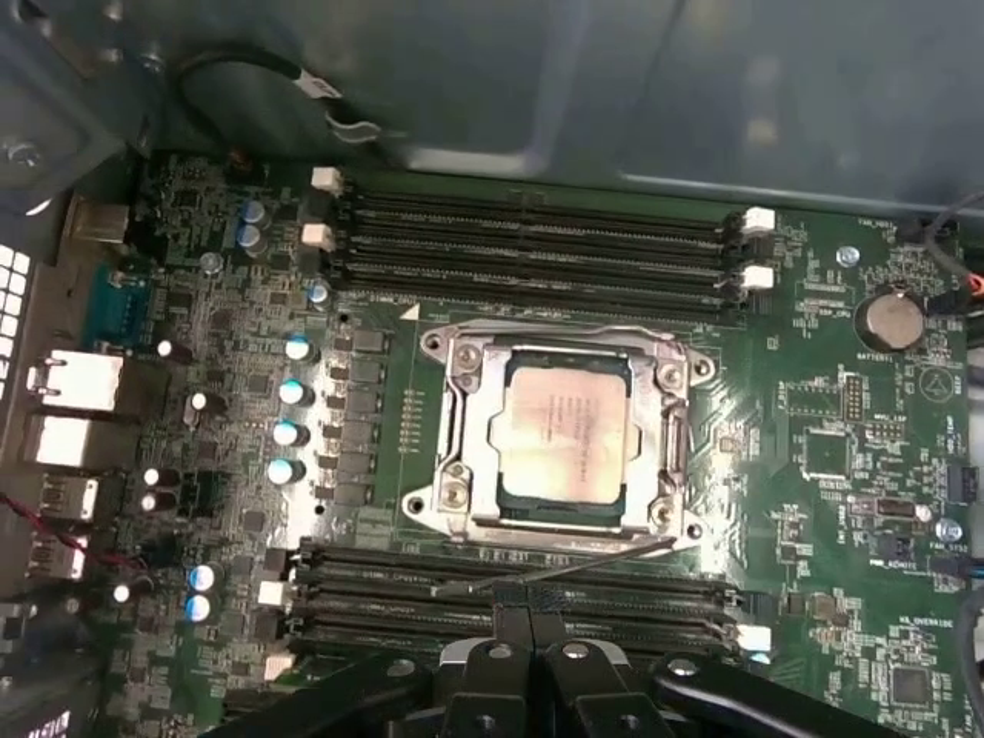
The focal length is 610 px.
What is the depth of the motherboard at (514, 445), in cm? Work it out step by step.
Actual size ≈ 29.0 cm
Endpoints: (139, 445), (966, 445)
Size in the image = 966 - 139 = 827 px
Distance from the camera = focal length * actual size / size in the image = 610 * 29.0 / 827 = 21.4 cm
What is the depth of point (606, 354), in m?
0.209
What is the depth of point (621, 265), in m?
0.219
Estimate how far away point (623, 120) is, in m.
0.186
